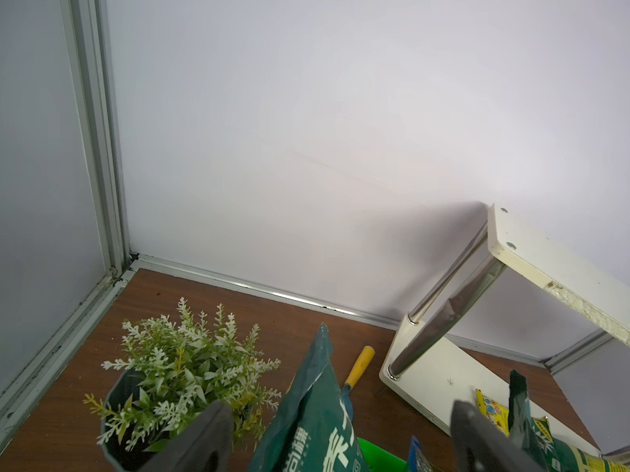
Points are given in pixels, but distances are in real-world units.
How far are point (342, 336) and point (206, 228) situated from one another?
13.21 inches

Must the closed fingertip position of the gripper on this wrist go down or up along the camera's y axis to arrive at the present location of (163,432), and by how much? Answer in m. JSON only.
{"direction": "down", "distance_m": 0.103}

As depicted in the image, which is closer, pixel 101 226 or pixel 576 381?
pixel 101 226

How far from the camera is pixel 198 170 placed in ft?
1.476

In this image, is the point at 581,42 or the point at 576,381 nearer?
the point at 581,42

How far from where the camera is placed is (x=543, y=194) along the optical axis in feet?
1.399

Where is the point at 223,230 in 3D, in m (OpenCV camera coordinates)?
(-0.168, -0.007, 0.513)

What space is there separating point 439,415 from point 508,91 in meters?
0.477

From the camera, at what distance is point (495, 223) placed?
34.9 cm

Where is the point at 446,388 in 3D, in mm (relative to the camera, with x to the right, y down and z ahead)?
(242, 264, 456)

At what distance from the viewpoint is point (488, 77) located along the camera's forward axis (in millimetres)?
346

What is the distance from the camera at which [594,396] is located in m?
0.596

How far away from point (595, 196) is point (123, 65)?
0.748m

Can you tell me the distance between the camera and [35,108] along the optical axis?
319mm

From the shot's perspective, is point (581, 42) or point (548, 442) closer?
point (581, 42)

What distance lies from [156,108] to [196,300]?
0.303 m

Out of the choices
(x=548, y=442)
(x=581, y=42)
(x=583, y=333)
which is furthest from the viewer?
(x=583, y=333)

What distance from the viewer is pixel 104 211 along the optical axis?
1.507ft

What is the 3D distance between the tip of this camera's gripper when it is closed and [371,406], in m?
0.437

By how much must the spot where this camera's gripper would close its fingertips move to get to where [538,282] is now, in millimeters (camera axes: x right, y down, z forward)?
(243, -6, 183)

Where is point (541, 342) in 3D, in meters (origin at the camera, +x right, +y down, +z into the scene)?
(0.604, 0.263, 0.642)

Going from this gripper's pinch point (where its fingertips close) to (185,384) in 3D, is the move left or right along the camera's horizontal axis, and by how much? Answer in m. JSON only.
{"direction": "left", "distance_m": 0.121}

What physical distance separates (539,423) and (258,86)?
0.727m

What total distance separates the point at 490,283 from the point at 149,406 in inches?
14.39

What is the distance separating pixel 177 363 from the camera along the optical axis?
23.4 cm

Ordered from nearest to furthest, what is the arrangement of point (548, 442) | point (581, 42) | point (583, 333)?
point (581, 42)
point (548, 442)
point (583, 333)

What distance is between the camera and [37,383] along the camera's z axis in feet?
1.222
